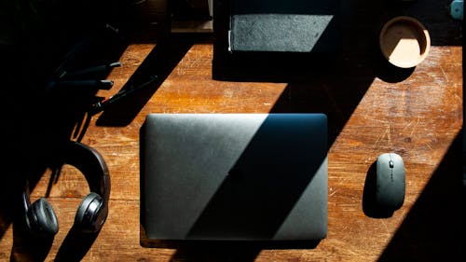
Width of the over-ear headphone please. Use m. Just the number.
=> 0.15
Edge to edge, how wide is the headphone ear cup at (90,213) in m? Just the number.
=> 0.07
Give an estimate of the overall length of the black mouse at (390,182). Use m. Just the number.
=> 0.10
